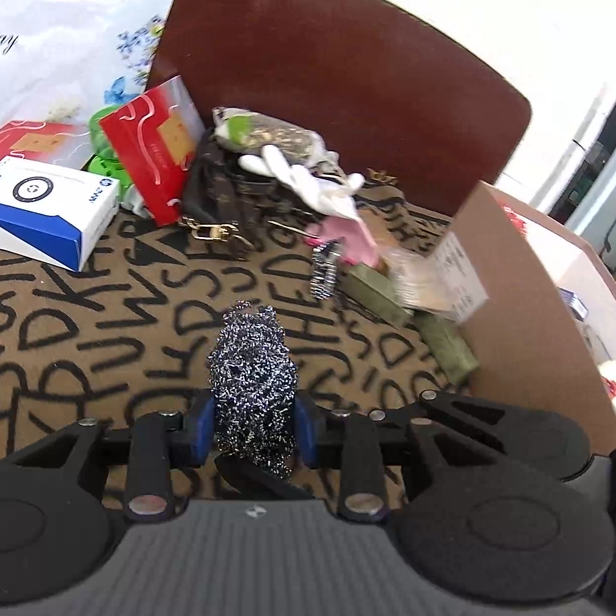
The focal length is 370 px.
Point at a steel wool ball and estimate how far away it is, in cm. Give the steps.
Position in the image: (253, 389)
Edge pixels: (211, 387), (296, 391)
Apparent size = √((296 - 211)² + (391 - 387)²) = 85 px
Real size ≈ 3.2 cm
Depth = focal length × real size / apparent size = 370 × 3.2 / 85 = 13.9 cm
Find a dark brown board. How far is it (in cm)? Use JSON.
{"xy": [333, 84], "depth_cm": 33.6}
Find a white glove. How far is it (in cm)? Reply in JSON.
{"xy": [305, 182], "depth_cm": 31.4}
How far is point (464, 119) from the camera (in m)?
0.370
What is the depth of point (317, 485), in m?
0.191
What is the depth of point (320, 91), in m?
0.343
